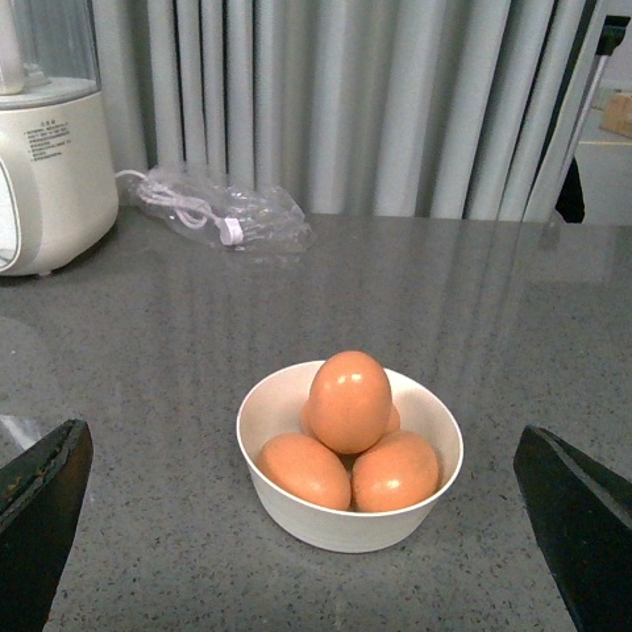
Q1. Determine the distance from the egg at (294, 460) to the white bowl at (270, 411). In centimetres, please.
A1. 5.2 centimetres

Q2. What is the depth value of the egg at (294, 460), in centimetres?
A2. 26.6 centimetres

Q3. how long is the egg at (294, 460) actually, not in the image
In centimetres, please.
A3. 5.0 centimetres

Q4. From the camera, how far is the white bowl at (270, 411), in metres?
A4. 0.314 metres

